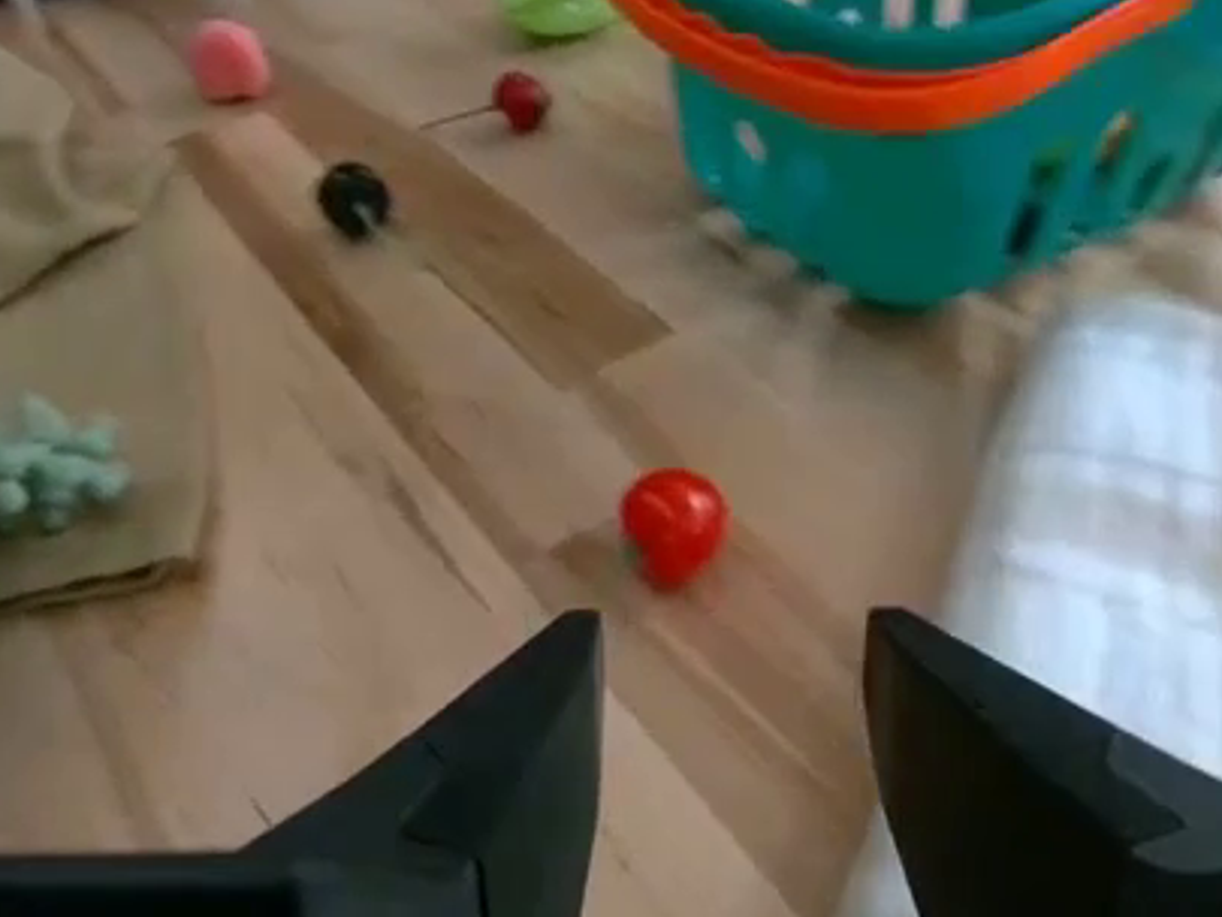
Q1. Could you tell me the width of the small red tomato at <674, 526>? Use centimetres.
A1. 2.4 cm

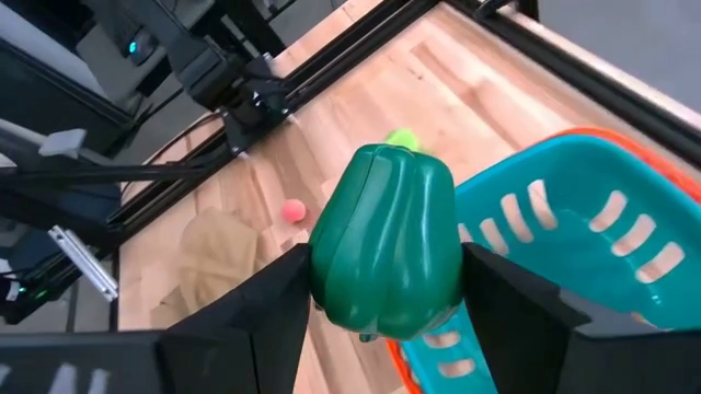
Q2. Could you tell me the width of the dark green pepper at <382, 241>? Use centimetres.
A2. 4.2 cm

